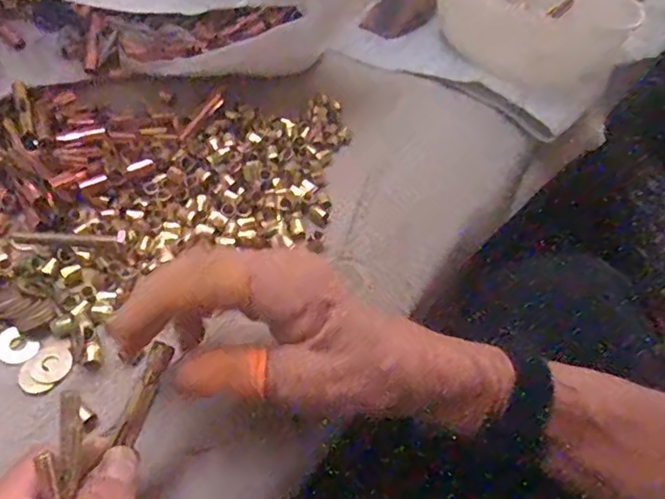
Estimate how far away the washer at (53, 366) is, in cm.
28.7
